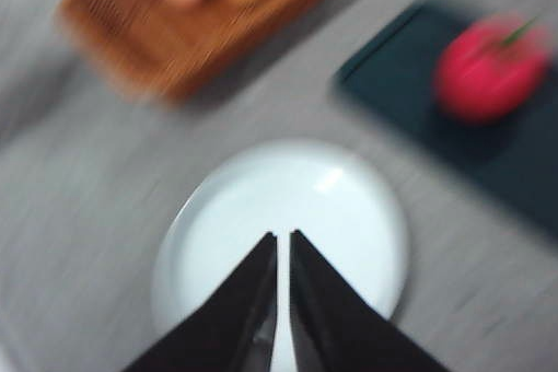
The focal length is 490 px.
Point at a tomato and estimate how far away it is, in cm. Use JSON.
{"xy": [490, 69], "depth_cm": 39.6}
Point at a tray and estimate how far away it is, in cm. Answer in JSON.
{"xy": [557, 152], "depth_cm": 41.4}
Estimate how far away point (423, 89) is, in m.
0.473
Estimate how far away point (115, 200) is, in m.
0.447
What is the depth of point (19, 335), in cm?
38.6
